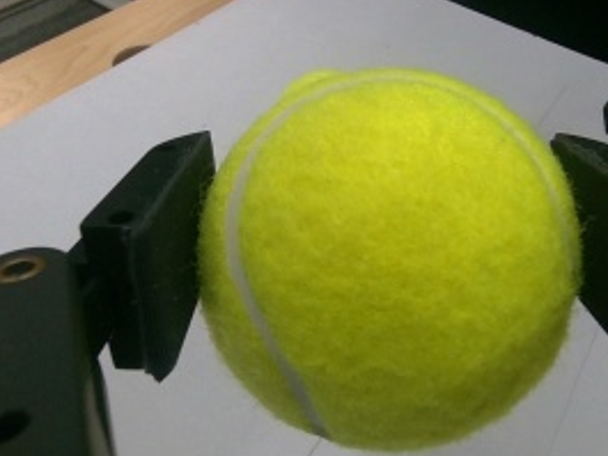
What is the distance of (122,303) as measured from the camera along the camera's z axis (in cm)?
8.2

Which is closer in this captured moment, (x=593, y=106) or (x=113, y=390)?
(x=113, y=390)

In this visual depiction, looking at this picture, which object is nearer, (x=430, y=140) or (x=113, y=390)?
(x=430, y=140)

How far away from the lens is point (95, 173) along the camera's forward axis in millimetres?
336

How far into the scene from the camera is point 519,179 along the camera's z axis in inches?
3.17

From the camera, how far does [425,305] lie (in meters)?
0.075

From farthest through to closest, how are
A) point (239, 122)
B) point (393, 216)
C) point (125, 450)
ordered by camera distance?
point (239, 122), point (125, 450), point (393, 216)

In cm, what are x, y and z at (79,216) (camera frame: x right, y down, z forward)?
(-13.5, -0.7, 31.4)

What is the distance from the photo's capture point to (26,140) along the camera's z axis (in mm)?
355

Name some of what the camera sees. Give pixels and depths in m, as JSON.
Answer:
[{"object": "held ball", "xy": [391, 255], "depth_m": 0.075}]

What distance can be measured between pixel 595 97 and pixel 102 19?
0.461 metres

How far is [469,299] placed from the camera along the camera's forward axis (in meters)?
0.076

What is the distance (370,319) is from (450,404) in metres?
0.020

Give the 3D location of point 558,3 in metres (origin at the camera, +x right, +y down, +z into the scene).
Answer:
(0.385, -0.340, 0.706)

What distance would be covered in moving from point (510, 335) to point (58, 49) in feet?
1.610

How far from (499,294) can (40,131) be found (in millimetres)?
363

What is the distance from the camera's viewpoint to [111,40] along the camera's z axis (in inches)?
18.49

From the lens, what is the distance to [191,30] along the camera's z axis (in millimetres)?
441
